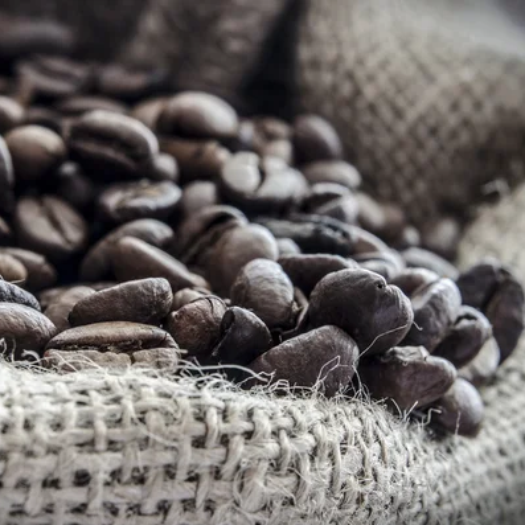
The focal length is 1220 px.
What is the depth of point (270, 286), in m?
0.13
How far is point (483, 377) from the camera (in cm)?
14.2
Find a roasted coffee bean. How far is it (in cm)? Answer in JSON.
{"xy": [111, 337], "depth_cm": 12.3}
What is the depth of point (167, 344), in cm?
12.4
